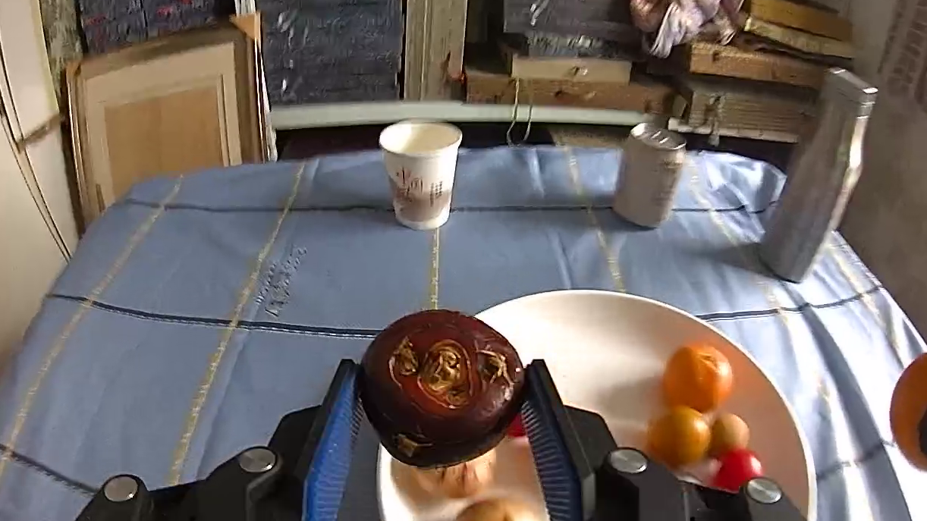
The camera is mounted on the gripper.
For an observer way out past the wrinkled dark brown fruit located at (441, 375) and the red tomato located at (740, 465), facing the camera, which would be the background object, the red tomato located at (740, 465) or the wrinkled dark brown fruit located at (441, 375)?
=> the wrinkled dark brown fruit
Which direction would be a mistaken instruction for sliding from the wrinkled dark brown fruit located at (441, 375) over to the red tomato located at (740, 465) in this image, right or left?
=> left
